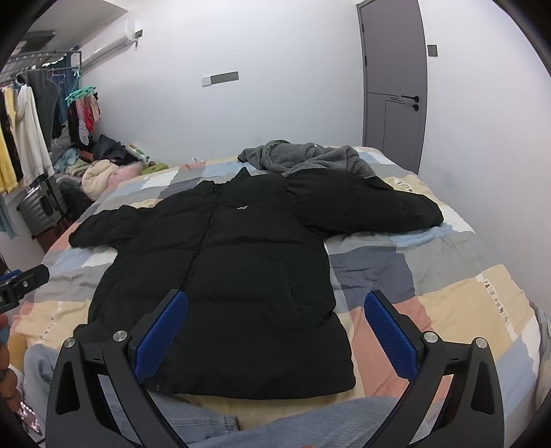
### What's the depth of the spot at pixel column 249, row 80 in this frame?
155.9cm

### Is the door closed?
Yes, the door is closed.

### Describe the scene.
A black long-sleeved garment is spread out on a bed with a striped, multicoloured cover. Clothes hang on a rack at the left, and a closed grey door stands in the far wall. Black gripper fingers with blue pads reach in from the bottom of the view.

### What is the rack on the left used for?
Hanging clothes.

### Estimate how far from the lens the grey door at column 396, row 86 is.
117.9cm

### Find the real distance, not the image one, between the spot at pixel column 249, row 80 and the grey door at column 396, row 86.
126.9cm

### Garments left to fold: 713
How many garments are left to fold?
There are 713 garments left to fold.

